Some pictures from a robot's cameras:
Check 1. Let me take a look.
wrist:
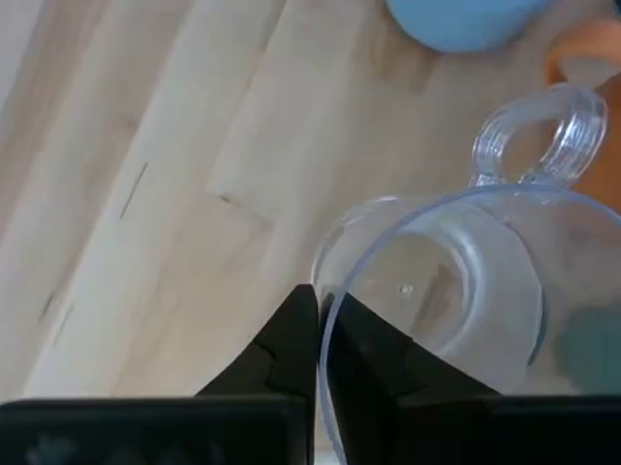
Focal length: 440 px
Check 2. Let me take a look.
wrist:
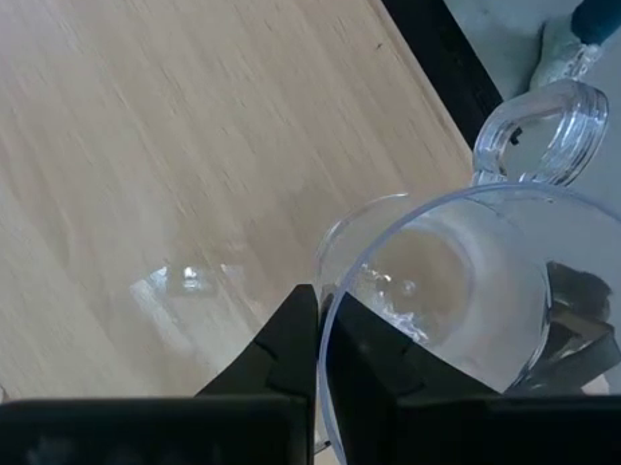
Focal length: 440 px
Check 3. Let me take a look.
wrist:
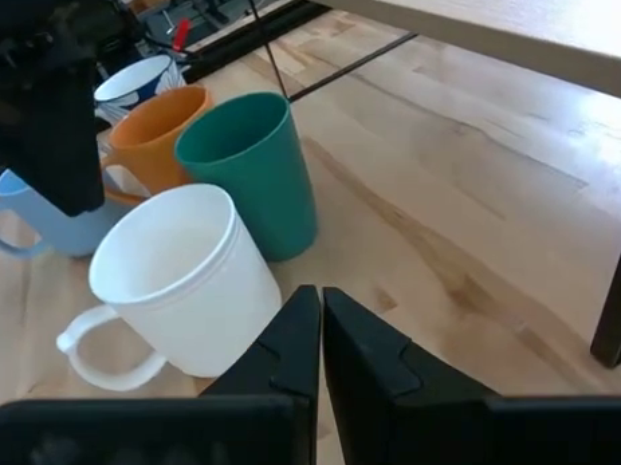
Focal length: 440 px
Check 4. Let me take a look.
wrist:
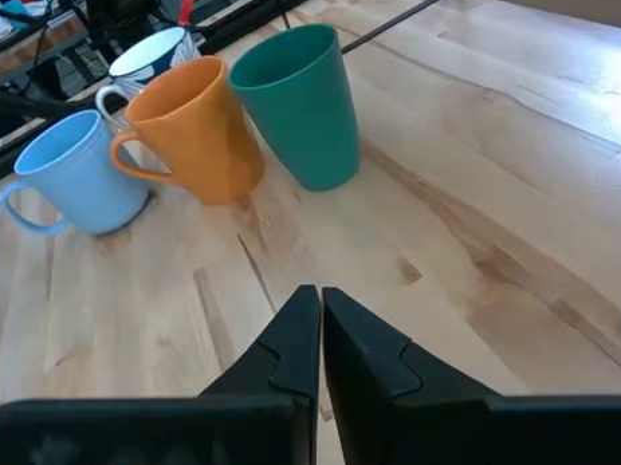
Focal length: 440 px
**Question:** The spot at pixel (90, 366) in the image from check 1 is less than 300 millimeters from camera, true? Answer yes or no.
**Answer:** yes

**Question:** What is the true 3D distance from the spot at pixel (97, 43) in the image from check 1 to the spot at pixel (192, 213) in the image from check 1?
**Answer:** about 107 millimeters

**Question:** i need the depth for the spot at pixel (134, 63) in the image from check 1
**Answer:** about 234 millimeters

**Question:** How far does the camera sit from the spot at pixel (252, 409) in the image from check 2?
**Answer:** about 35 millimeters

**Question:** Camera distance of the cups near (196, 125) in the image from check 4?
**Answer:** about 317 millimeters

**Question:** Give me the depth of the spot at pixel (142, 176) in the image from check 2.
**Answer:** about 160 millimeters

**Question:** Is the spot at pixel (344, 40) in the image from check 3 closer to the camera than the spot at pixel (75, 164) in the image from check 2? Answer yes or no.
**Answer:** no

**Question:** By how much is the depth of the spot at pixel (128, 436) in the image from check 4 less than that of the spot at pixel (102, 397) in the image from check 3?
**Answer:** 253 millimeters

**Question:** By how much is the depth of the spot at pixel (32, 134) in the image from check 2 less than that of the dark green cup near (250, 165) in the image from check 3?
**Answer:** 100 millimeters

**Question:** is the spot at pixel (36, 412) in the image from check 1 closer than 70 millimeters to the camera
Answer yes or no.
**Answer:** yes

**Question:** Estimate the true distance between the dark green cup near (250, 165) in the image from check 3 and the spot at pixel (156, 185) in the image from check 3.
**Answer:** about 122 millimeters

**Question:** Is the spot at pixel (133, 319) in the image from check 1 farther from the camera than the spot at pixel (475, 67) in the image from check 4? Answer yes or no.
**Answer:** no

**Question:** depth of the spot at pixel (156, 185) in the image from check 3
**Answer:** about 342 millimeters

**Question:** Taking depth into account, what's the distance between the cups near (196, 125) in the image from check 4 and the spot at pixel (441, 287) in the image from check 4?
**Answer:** about 203 millimeters

